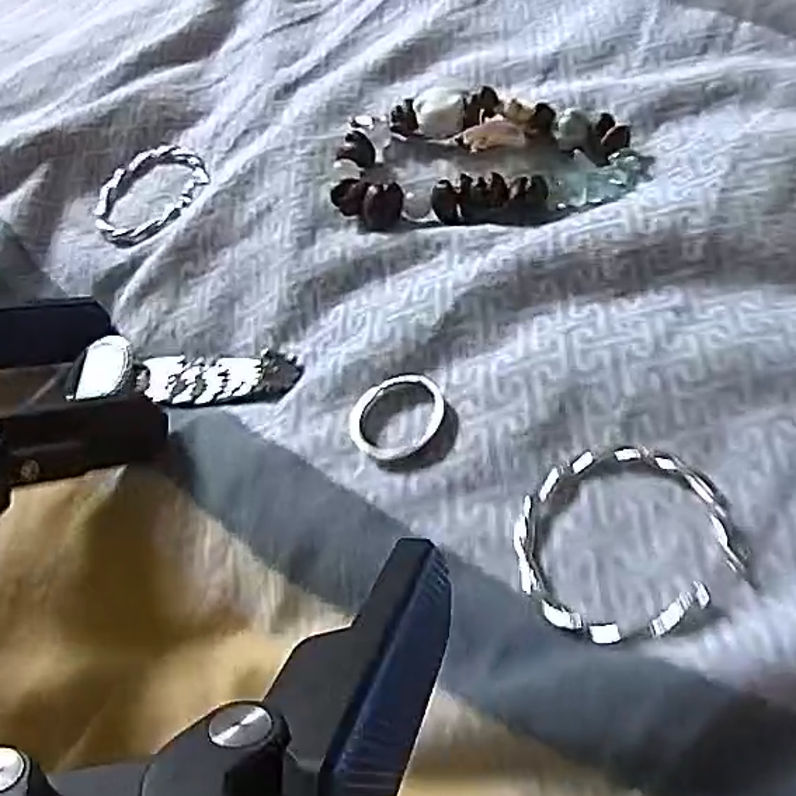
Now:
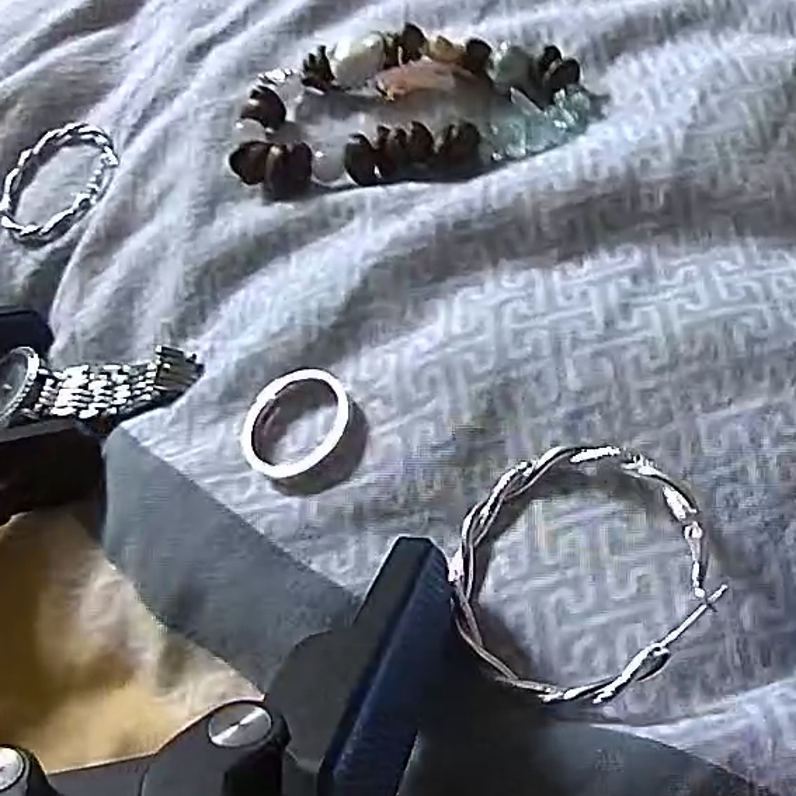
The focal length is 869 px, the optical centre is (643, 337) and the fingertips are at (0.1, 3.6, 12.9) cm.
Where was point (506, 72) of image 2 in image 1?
[569, 134]
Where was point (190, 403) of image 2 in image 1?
[297, 397]
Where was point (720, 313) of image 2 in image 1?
[744, 342]
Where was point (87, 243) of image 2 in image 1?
[174, 247]
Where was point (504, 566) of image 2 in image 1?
[571, 526]
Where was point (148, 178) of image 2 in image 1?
[244, 199]
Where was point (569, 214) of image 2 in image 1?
[624, 259]
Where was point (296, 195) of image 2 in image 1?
[388, 228]
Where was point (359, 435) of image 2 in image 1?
[451, 426]
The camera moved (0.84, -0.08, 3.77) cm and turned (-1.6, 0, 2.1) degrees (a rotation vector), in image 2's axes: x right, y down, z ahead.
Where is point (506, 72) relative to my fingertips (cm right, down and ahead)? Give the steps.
Same point in image 1: (569, 134)
Lens distortion: too large to triangulate
Depth by eye ≈ 18.3 cm
Right of the camera ≈ -3.0 cm
Down from the camera ≈ -5.8 cm
From the fingertips = (right, down, depth) − fingertips = (-3.0, -5.8, 18.3) − (0.1, 3.6, 12.9) = (-3.1, -9.4, 5.4) cm
Is that point where the fingertips would close? no
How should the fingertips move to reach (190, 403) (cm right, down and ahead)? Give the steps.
Same point in image 1: (297, 397)
Lens distortion: too large to triangulate
Depth by eye ≈ 14.4 cm
Right of the camera ≈ -8.3 cm
Down from the camera ≈ 1.2 cm
From the fingertips = (right, down, depth) − fingertips = (-8.3, 1.2, 14.4) − (0.1, 3.6, 12.9) = (-8.4, -2.4, 1.5) cm
Is that point where the fingertips would close? no
